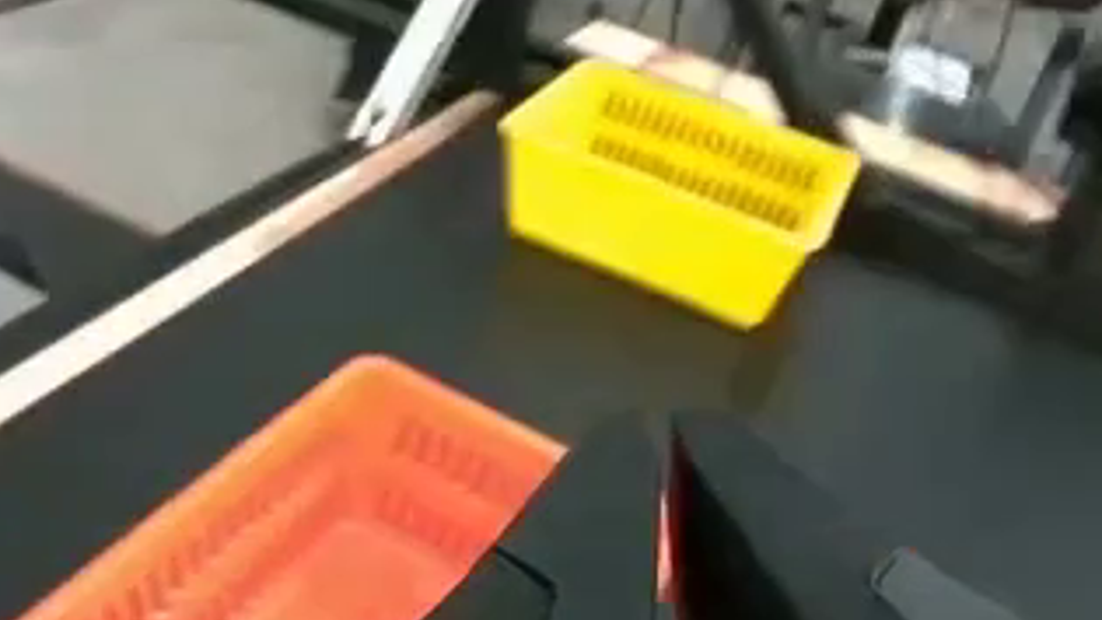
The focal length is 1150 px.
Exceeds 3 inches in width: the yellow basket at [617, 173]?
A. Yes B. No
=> A
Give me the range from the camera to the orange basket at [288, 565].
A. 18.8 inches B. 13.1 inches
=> B
